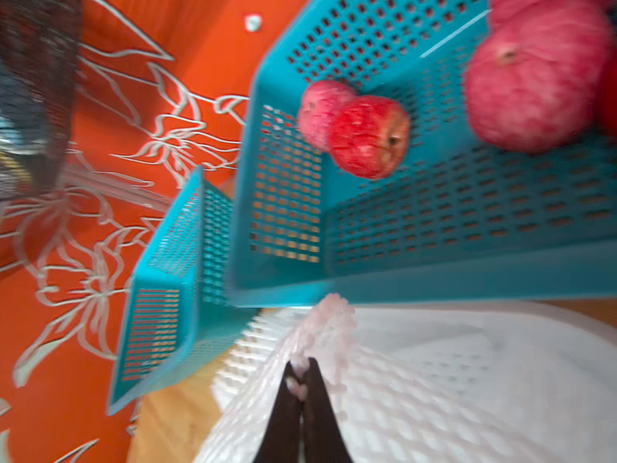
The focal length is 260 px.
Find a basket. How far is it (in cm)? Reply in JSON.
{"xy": [481, 222], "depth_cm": 18.3}
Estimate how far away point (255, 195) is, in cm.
26.6
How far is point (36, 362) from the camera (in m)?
0.571
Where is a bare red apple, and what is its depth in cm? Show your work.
Pixel: (371, 127)
Endpoints: (331, 129), (408, 144)
Apparent span = √((408 − 331)² + (144 − 129)²) = 78 px
True span ≈ 6.8 cm
Distance from the camera = focal length × true span / apparent span = 260 × 6.8 / 78 = 22.7 cm
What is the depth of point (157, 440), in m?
0.510
